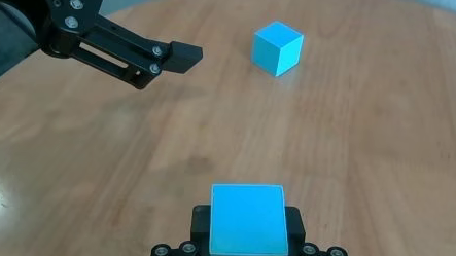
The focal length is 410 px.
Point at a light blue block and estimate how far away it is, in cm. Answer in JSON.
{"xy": [248, 245], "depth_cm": 15.1}
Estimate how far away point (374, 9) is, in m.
0.44
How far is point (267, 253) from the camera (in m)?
0.15
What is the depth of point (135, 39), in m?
0.19
